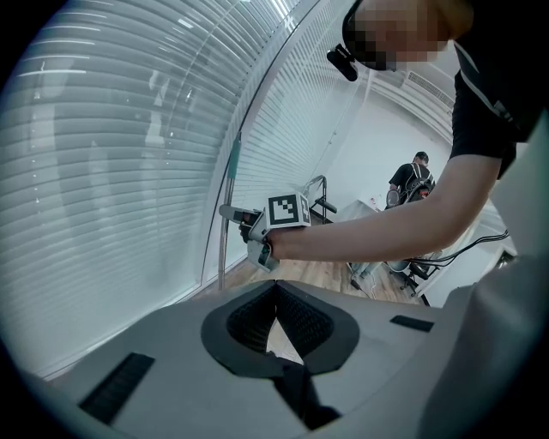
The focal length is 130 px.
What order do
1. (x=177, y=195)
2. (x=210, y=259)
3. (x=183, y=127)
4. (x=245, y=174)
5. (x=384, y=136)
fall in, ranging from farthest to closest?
(x=384, y=136) → (x=210, y=259) → (x=245, y=174) → (x=177, y=195) → (x=183, y=127)

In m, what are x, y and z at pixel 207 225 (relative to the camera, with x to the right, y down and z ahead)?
(-0.229, 0.022, 0.411)

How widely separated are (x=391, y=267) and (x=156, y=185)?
9.740ft

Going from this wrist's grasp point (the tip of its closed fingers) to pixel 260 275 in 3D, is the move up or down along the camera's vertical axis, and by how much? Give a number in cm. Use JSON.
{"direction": "down", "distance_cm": 32.9}

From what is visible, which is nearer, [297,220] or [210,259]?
[297,220]

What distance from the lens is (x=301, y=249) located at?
0.734ft

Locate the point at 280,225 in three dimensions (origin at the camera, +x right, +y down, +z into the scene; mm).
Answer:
(10, 13, 226)

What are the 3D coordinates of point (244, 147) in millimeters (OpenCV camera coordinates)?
(-91, -210, 352)

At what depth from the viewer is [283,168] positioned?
63.8 centimetres

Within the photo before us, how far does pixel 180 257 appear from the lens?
1.218ft

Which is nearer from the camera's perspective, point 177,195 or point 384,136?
point 177,195

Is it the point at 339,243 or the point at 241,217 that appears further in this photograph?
the point at 241,217

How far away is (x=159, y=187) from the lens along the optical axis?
21.5cm

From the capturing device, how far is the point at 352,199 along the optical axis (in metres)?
2.043

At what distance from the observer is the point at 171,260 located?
0.343m

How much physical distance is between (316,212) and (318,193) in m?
0.417

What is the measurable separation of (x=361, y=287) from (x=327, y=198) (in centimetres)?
154.3

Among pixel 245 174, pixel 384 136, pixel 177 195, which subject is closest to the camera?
pixel 177 195

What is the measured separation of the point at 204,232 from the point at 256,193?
276 millimetres

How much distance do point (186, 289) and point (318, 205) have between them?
2.327 m

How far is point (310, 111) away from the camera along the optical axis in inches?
19.53

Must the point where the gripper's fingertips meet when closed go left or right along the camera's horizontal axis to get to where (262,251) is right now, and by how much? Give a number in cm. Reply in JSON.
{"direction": "left", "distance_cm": 3.1}

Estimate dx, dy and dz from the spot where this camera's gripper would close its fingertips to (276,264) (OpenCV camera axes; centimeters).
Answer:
(-0.3, 4.9, 16.9)

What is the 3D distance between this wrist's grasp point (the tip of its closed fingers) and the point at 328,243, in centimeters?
12.3

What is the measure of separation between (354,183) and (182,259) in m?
2.401

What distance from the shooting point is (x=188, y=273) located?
0.445 m

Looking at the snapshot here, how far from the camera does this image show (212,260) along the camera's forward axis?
54.4 cm
